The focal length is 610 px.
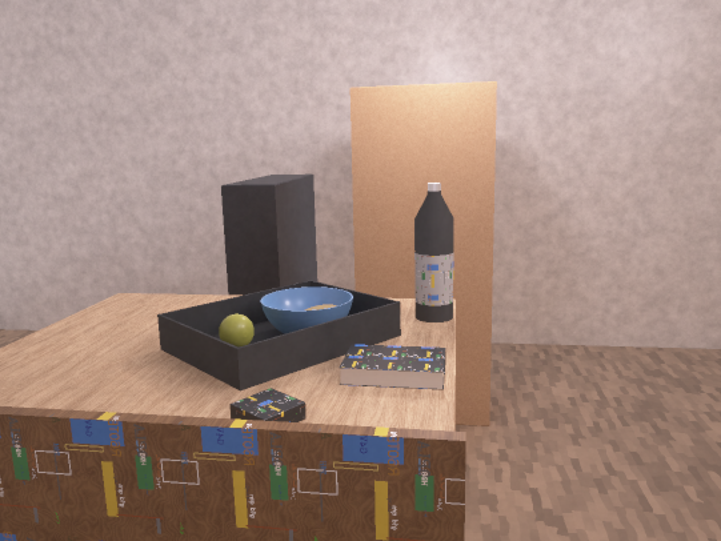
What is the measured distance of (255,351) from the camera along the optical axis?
3.400 feet

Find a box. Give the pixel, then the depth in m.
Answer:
(269, 408), 0.894 m

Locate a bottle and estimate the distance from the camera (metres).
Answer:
(433, 259), 1.348 metres

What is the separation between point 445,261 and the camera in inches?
53.33

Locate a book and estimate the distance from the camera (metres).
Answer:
[393, 367], 1.034 metres

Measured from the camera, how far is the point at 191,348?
3.729 feet

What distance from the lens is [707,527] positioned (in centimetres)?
190.4

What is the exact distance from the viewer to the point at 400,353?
1097 mm

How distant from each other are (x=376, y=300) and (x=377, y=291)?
1195 millimetres

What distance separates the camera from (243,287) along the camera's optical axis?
7.495ft

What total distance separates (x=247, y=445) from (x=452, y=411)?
38.0 centimetres

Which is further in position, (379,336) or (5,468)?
(379,336)

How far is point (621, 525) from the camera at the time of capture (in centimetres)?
191.6

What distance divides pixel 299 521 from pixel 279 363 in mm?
423

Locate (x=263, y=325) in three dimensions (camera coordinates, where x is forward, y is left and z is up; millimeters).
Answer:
(1374, 221, -126)

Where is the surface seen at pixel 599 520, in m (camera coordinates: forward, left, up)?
(1.944, -0.755, -0.792)

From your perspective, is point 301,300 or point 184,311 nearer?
point 184,311

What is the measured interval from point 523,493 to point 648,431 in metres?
0.757

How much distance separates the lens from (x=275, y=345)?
1.065 meters

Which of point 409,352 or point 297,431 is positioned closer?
point 297,431

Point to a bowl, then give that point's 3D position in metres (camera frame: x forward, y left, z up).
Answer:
(304,303), at (1.392, 0.129, -0.076)
